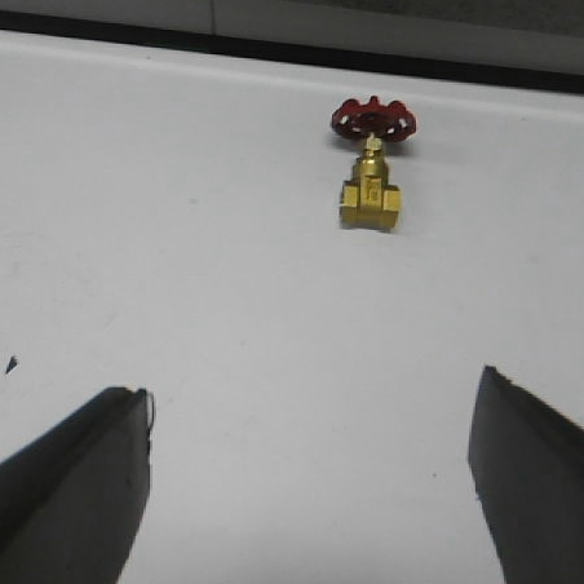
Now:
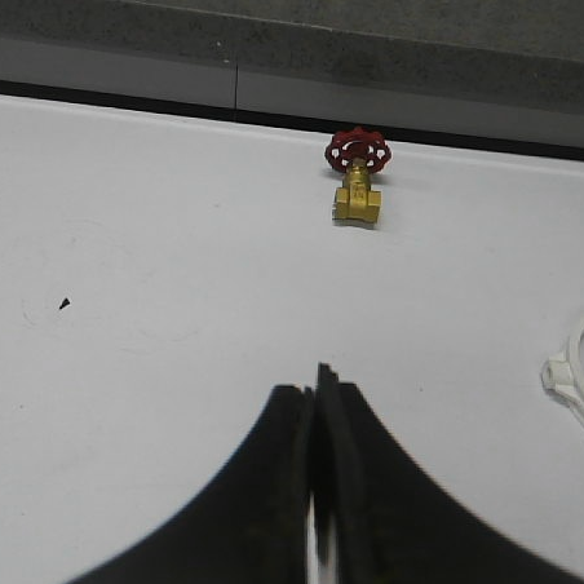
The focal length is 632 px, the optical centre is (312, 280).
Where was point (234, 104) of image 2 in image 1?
[212, 27]
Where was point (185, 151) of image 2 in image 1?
[152, 110]
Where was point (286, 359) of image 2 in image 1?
[276, 439]
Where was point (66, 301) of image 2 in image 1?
[13, 361]
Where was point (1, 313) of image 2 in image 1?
out of view
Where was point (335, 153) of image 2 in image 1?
[344, 120]
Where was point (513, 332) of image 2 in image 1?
[551, 388]
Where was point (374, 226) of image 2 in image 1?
[390, 230]
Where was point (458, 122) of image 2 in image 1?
[510, 54]
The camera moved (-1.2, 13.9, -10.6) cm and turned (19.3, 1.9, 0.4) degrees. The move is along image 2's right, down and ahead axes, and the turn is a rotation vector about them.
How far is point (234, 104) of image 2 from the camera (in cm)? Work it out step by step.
Same point in image 1: (212, 27)
Lens distortion: small
Without the rotation = (212, 27) rotated by (-19.3, -1.9, -0.4) degrees = (197, 252)
Shift in y = 252 − 104 = 148 px
Pixels from centre = 252 − 280 = -28 px
Depth = (focal length × move down − pixels from centre × move ahead) ÷ shift = (632 × 13.9 − (-28) × (-10.6)) ÷ 148 = (8784.8 − 296.8) ÷ 148 = 8488 ÷ 148 = 57.4 cm
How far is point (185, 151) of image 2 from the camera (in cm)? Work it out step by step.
Same point in image 1: (152, 110)
Lens distortion: small
Without the rotation = (152, 110) rotated by (-19.3, -1.9, -0.4) degrees = (134, 328)
Shift in y = 328 − 151 = 177 px
Pixels from centre = 328 − 280 = 48 px
Depth = (focal length × move down − pixels from centre × move ahead) ÷ shift = (632 × 13.9 − 48 × (-10.6)) ÷ 177 = (8784.8 − (-508.8)) ÷ 177 = 9293.6 ÷ 177 = 52.5 cm
